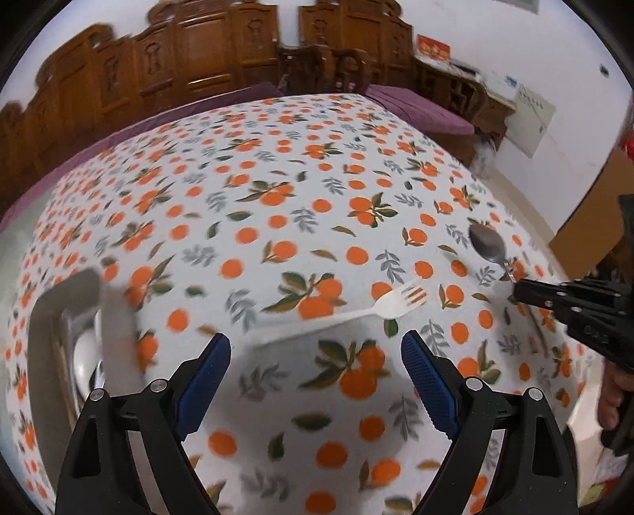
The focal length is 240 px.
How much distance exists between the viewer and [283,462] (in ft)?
0.416

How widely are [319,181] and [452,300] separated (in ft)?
0.669

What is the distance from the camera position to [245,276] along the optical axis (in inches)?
8.15

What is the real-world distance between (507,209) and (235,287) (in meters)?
0.416

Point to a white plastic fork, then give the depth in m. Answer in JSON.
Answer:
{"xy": [380, 307], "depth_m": 0.198}

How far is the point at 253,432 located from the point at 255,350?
0.207ft

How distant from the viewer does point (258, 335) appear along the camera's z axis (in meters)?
0.179

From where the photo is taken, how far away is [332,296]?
202mm

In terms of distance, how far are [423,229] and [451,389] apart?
0.704ft

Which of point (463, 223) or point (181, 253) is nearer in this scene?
point (181, 253)

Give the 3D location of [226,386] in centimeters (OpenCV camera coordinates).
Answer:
(-6.6, 8.5, 15.5)

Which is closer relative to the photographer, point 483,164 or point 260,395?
point 260,395

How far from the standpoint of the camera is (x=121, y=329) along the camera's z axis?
0.163m

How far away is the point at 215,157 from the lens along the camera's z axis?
31.5cm

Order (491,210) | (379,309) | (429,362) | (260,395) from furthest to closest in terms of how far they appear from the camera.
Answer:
(491,210) > (379,309) > (260,395) > (429,362)

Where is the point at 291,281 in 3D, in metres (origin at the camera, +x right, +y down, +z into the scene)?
(-0.021, 0.010, 0.207)

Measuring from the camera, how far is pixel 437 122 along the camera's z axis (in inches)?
28.97

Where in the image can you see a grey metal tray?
(48, 309)

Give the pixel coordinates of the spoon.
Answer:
(488, 247)

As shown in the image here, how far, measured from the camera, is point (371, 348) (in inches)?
7.03
